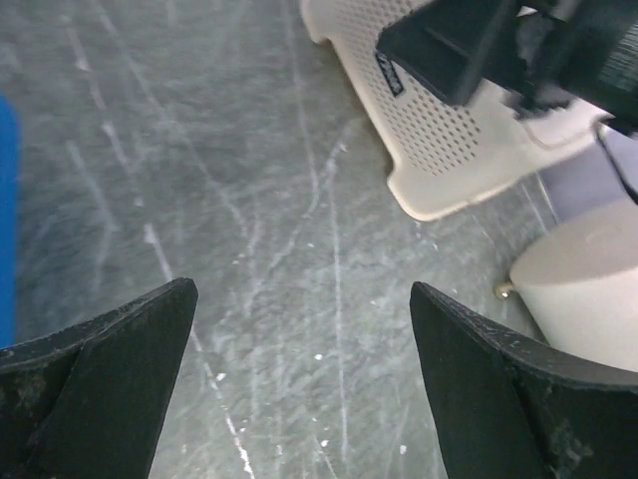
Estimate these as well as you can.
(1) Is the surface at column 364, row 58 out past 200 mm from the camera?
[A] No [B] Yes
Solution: [B]
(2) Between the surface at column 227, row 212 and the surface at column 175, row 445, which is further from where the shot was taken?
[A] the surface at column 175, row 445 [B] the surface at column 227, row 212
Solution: [B]
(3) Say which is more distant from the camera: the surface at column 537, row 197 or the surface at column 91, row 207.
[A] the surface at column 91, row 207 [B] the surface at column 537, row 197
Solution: [B]
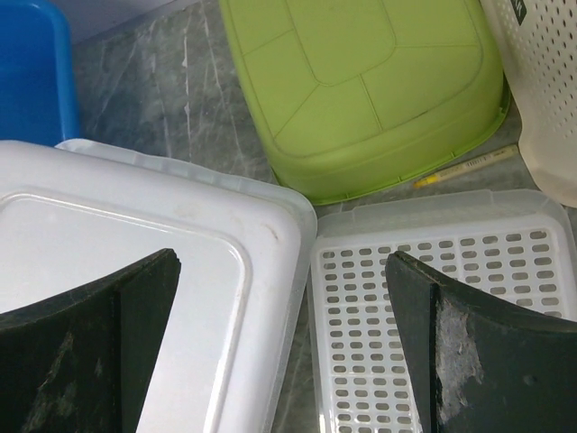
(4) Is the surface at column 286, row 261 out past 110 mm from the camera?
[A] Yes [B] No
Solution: [A]
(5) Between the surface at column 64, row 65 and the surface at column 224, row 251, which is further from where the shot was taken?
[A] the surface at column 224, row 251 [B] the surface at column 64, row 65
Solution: [B]
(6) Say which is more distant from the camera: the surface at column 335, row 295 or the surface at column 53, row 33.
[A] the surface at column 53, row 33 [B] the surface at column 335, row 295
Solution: [A]
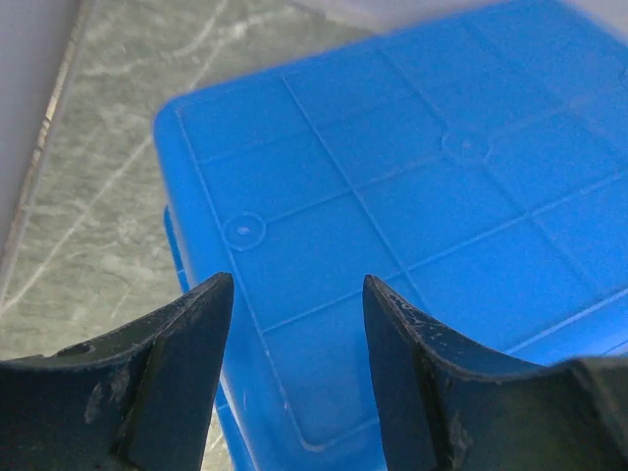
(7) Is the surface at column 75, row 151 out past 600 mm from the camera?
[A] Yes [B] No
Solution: [B]
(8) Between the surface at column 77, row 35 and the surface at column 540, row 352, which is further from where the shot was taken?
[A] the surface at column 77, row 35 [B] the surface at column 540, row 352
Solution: [A]
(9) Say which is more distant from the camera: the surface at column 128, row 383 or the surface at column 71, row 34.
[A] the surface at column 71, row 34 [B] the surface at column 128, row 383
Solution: [A]
